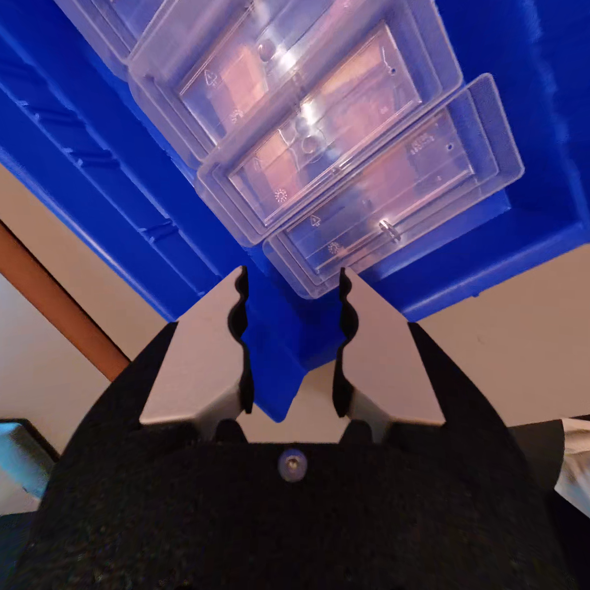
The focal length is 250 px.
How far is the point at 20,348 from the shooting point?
0.27 metres

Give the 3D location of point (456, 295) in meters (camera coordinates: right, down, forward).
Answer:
(0.105, 0.001, 0.161)

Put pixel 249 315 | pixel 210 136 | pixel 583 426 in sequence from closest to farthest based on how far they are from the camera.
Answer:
pixel 249 315 → pixel 210 136 → pixel 583 426

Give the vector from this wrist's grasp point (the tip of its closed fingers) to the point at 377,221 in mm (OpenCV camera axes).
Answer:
(64, -43, 39)

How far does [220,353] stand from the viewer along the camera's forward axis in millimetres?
80

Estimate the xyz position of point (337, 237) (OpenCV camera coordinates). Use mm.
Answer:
(34, -46, 200)

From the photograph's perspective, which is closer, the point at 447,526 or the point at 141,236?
the point at 447,526

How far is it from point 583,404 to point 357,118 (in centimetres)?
35.2

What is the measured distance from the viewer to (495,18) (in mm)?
114

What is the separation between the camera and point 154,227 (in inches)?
5.67

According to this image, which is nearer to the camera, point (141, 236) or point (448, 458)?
point (448, 458)

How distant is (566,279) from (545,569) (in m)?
0.24

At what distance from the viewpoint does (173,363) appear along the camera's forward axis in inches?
3.01

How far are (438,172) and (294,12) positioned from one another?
0.13 metres

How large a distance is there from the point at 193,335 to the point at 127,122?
17.0 cm

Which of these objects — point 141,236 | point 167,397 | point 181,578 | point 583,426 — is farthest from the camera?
point 583,426

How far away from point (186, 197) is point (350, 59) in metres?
0.14

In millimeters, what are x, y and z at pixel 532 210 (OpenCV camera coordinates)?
(155, -55, 161)

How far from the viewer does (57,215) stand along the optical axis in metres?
0.11

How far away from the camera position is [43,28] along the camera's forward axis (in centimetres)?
14.1

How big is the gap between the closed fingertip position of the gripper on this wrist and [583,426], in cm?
50.5

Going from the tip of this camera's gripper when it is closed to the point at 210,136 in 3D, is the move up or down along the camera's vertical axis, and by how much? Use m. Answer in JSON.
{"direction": "up", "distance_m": 0.099}

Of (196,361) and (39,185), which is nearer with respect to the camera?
(196,361)

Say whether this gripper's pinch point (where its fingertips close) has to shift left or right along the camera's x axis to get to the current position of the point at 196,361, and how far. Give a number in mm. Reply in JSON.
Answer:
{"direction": "left", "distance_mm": 31}

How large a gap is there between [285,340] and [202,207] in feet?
0.40

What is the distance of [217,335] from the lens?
3.42 inches

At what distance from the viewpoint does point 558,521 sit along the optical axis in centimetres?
39.4
